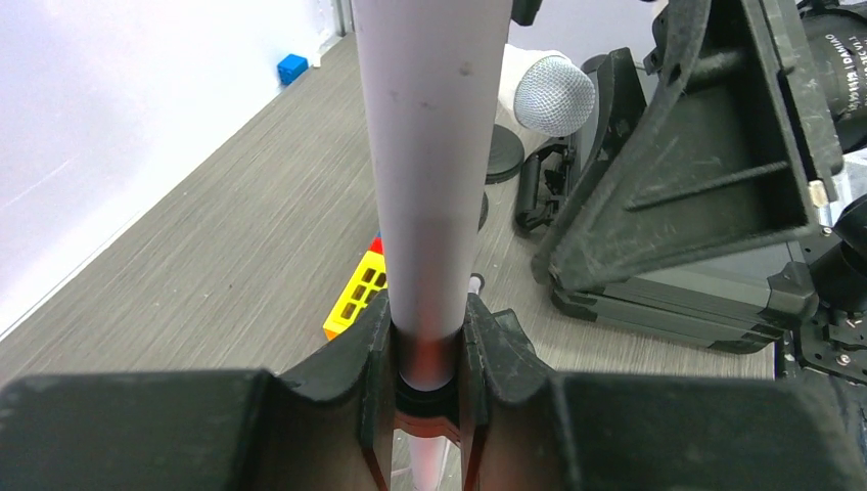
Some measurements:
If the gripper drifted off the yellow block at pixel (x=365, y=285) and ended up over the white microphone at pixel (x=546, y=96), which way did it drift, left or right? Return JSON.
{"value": "right"}
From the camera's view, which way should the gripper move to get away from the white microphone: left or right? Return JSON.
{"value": "left"}
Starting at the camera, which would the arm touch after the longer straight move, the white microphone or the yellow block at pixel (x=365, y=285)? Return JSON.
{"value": "the yellow block"}
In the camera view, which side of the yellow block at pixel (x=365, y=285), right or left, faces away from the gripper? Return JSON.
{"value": "left"}
